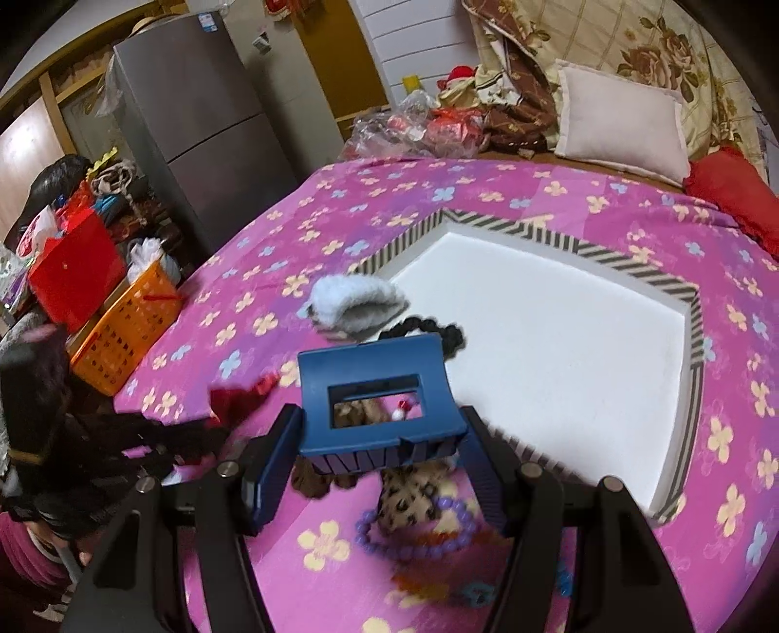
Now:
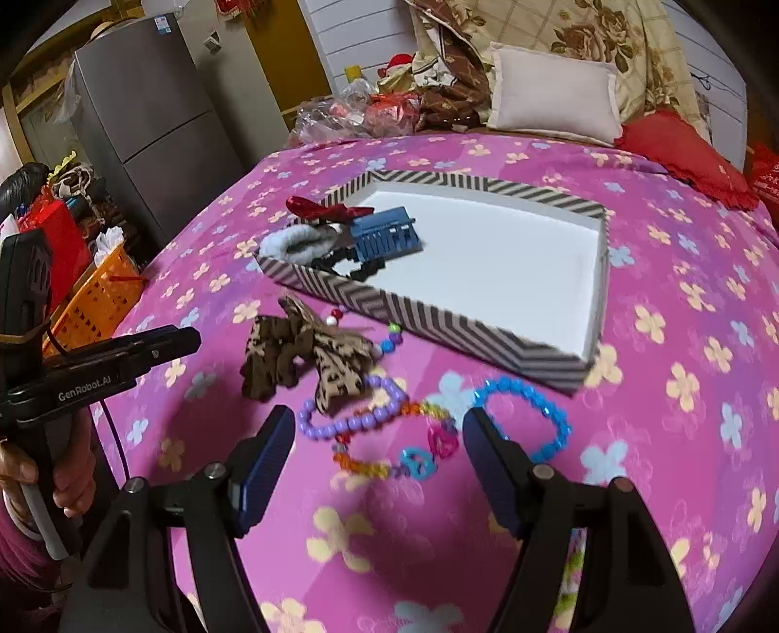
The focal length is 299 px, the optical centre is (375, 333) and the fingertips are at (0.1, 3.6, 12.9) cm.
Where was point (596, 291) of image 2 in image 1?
[681, 408]
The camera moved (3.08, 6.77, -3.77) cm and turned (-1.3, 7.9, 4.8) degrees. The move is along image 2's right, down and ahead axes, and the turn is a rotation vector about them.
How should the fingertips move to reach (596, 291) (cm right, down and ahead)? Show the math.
Match in image 1: (681, 408)
Lens distortion: too large to triangulate
Estimated depth ≈ 19.2 cm
Right of the camera ≈ 17.9 cm
Down from the camera ≈ -3.4 cm
Offset = (right, down, depth) - fingertips = (17.9, -3.4, 19.2) - (0.1, 3.6, 12.9) = (17.8, -7.0, 6.3) cm
If I closed now, would that point be between the fingertips? no
